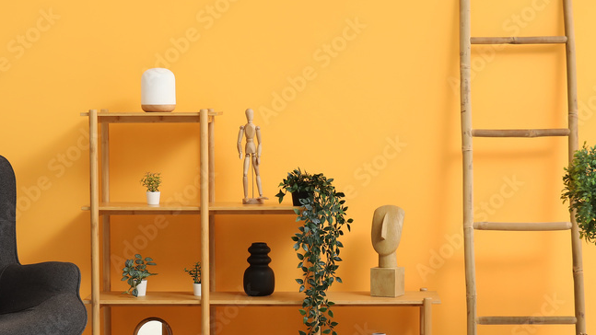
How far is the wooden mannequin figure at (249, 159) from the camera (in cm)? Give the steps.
Opposite edges: (245, 111), (249, 201)
Actual span ~ 35.0 cm
Span in the image = sqrt((249 - 245)**2 + (201 - 111)**2) = 90 px
Focal length ~ 780 px
Distance = focal length * actual span / span in the image = 780 * 35.0 / 90 = 303.3 cm
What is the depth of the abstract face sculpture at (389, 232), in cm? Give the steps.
Opposite edges: (390, 205), (381, 267)
Actual span ~ 24.1 cm
Span in the image = sqrt((390 - 381)**2 + (267 - 205)**2) = 63 px
Distance = focal length * actual span / span in the image = 780 * 24.1 / 63 = 298.4 cm
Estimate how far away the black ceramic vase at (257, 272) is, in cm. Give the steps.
Opposite edges: (259, 242), (259, 296)
Actual span ~ 20.7 cm
Span in the image = 296 - 242 = 54 px
Distance = focal length * actual span / span in the image = 780 * 20.7 / 54 = 299.0 cm
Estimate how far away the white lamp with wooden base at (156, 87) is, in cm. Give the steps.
Opposite edges: (158, 67), (158, 111)
Actual span ~ 16.8 cm
Span in the image = 111 - 67 = 44 px
Distance = focal length * actual span / span in the image = 780 * 16.8 / 44 = 297.8 cm
